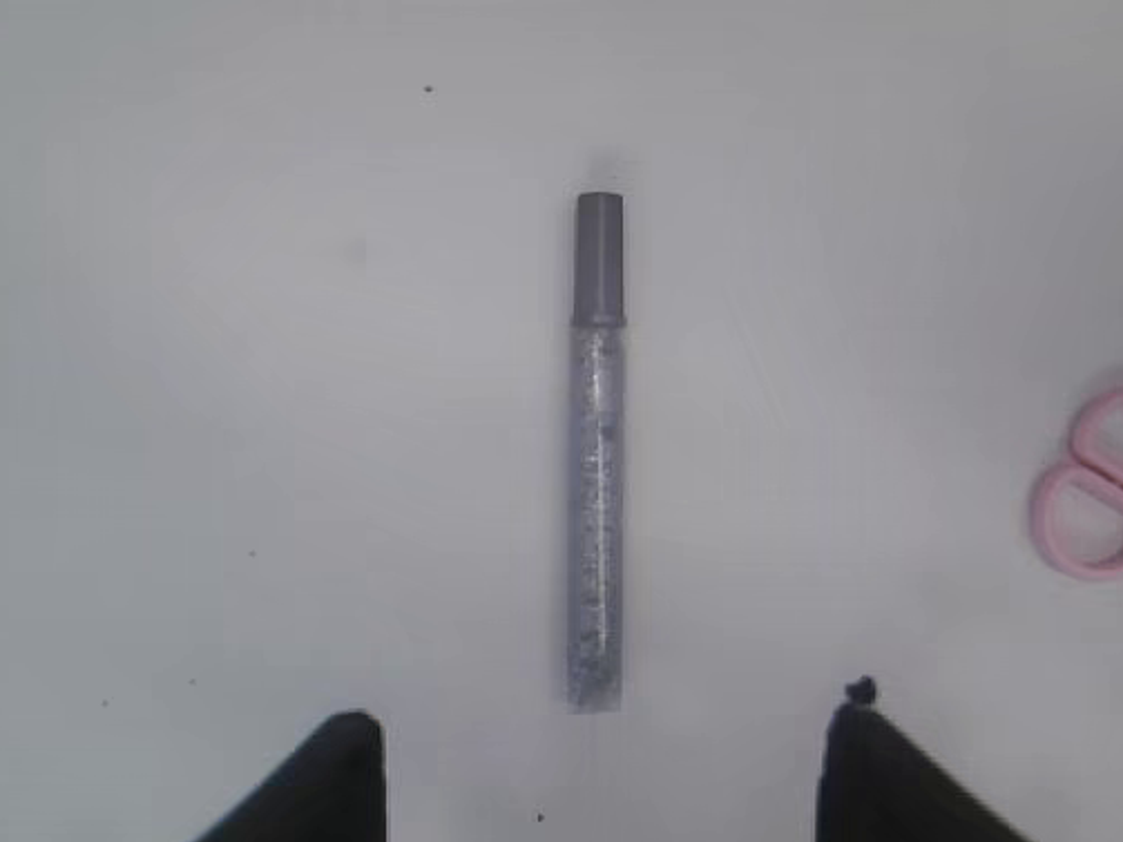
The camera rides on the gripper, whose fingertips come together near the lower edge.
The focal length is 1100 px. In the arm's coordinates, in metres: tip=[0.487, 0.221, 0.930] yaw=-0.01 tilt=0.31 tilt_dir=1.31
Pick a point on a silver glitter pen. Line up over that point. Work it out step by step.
Silver glitter pen: at (597, 322)
Going straight down, the gripper lands at: (543, 595)
Offset right in the picture ≈ 0.012 m
Offset up in the picture ≈ 0.068 m
Picture right, in the arm's axes = (cos(yaw), sin(yaw)) = (cos(-0.01), sin(-0.01)) = (1.000, -0.010)
Picture up, in the arm's axes = (-sin(yaw), cos(yaw)) = (0.010, 1.000)
Move = offset right * picture right + offset up * picture up = 0.012 * (1.000, -0.010) + 0.068 * (0.010, 1.000) = (0.013, 0.068) m
Target = tip + move = (0.487, 0.221) + (0.013, 0.068) = (0.500, 0.289) m
Length of the move = sqrt(0.013^2 + 0.068^2) = 0.069 m
Already lined up (within 0.02 m)? 0.069 >= 0.02, so no
